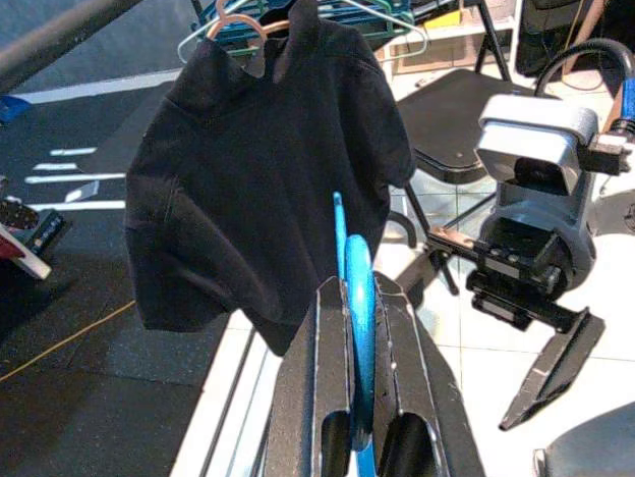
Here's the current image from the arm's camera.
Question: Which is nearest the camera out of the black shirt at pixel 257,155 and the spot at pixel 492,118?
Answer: spot at pixel 492,118

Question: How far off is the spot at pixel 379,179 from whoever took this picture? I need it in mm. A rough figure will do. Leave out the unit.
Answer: 695

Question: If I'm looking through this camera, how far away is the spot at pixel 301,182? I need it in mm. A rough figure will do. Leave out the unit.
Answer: 588

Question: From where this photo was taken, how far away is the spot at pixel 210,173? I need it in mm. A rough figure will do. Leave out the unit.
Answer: 476

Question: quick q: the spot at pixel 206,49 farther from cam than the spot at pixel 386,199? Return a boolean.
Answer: False

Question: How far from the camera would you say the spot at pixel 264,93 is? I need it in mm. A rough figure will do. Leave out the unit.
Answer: 477

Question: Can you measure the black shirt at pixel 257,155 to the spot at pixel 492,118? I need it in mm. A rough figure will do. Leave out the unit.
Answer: 354

